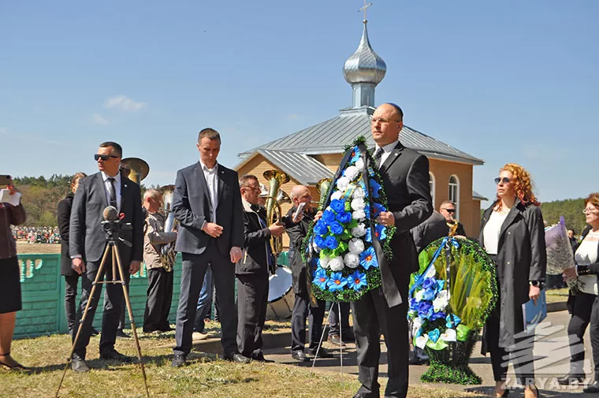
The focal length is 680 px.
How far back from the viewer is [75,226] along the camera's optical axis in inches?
280

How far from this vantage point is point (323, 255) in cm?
540

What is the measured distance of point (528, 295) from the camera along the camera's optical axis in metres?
6.38

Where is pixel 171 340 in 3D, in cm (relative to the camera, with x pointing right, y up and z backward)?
(-171, -188, -905)

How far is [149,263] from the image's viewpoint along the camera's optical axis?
1021 cm

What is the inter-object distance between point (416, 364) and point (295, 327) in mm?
1688

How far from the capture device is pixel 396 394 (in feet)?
17.5

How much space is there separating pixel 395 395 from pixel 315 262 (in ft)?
3.99

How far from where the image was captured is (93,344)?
851cm

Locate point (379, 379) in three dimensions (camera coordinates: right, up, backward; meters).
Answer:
(0.81, -1.82, -6.83)

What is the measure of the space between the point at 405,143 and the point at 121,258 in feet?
95.8

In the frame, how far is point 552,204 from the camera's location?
64.1 meters

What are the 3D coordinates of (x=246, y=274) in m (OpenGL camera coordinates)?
(-0.62, -0.88, -7.92)

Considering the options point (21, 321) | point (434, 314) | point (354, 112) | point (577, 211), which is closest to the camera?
point (434, 314)

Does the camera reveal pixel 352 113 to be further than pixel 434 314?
Yes

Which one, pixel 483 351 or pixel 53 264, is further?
pixel 53 264

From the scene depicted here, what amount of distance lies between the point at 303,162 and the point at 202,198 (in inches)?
1098

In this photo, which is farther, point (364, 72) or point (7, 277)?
point (364, 72)

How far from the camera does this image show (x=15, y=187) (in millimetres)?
7059

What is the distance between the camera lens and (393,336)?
209 inches

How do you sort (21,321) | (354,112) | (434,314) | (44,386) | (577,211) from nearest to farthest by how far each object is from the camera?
(44,386), (434,314), (21,321), (354,112), (577,211)

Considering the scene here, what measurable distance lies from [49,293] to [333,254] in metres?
6.18

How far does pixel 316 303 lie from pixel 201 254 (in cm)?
189
